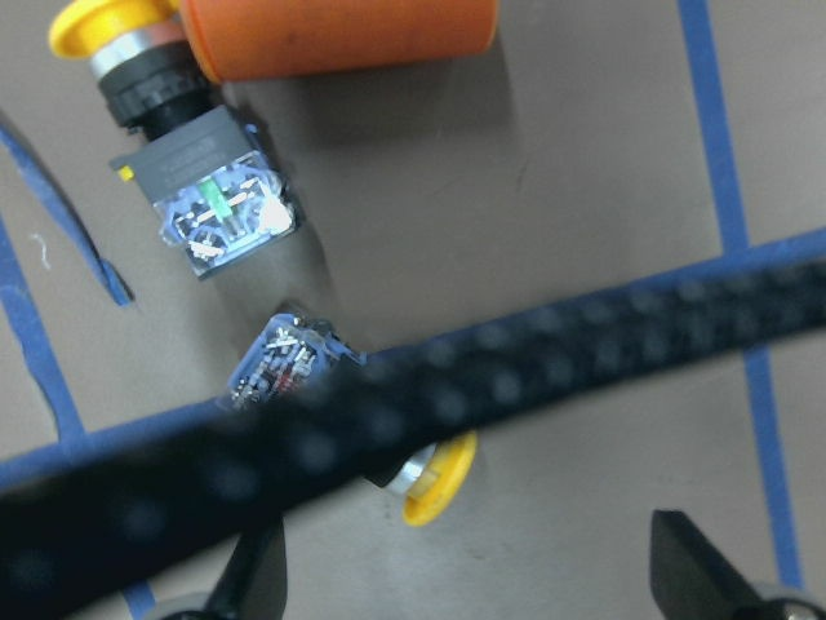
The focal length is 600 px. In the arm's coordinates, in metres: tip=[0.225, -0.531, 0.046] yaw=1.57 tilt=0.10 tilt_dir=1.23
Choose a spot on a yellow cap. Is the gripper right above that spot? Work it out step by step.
Yellow cap: pixel (436, 487)
Spot straight below the gripper: (450, 489)
Offset right in the picture: about -0.004 m
Offset up in the picture: about 0.001 m
Picture right, in the arm's axes = (cos(yaw), sin(yaw)) = (cos(1.57), sin(1.57)) = (0.001, 1.000)
Picture up, in the arm's axes = (-sin(yaw), cos(yaw)) = (-1.000, 0.001)
Move = offset right * picture right + offset up * picture up = -0.004 * (0.001, 1.000) + 0.001 * (-1.000, 0.001) = (-0.001, -0.004) m
New position = tip + move = (0.225, -0.531) + (-0.001, -0.004) = (0.224, -0.535) m
Length of the move = sqrt((-0.001)^2 + (-0.004)^2) = 0.004 m
Lined up (within 0.02 m)? 0.004 < 0.02, so yes
